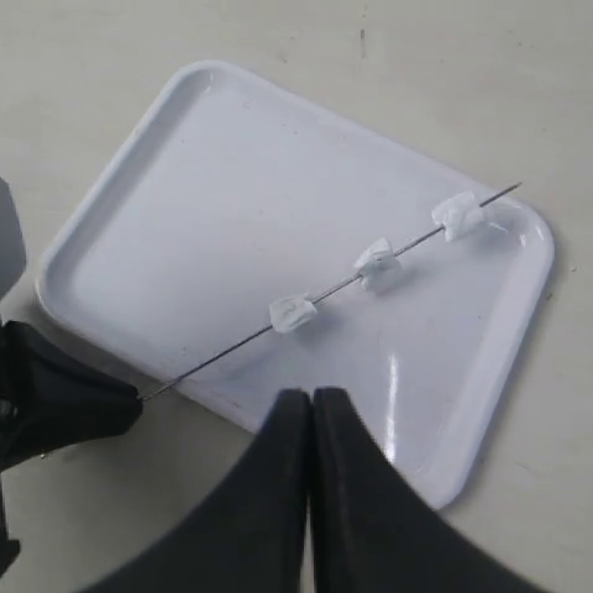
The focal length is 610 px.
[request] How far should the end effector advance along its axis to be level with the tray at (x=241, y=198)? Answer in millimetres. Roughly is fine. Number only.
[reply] 270
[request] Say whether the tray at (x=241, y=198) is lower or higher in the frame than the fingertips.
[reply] higher
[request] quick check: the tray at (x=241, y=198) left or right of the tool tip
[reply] left
